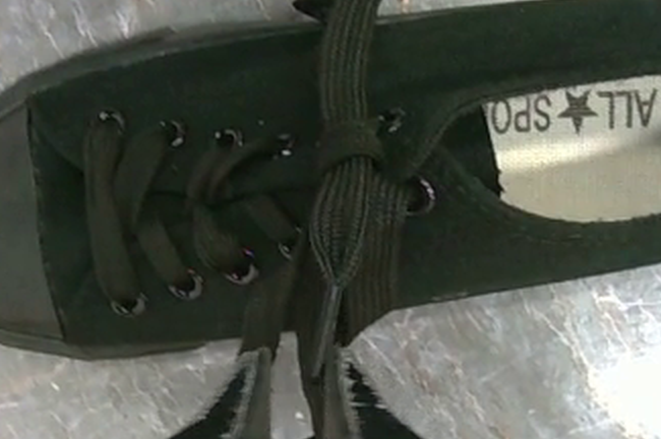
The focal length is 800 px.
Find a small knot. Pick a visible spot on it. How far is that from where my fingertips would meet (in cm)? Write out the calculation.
Where the fingertips would meet: pixel (297, 368), depth ≈ 14.9 cm
Small knot: pixel (350, 139), depth ≈ 16.0 cm
Forward = object depth - fingertip depth = 16.0 - 14.9 = 1.1 cm
Right of the fingertips ≈ 1.1 cm
Down from the fingertips ≈ -4.5 cm
Distance = √(forward² + right² + down²) = √(1.1² + 1.1² + (-4.5)²) = 4.8 cm
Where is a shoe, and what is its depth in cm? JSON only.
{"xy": [419, 173], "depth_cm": 16.8}
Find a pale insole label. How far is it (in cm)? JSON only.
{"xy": [645, 145], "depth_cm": 20.1}
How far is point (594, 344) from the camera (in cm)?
22.5
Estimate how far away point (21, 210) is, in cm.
20.8
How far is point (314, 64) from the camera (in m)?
0.200
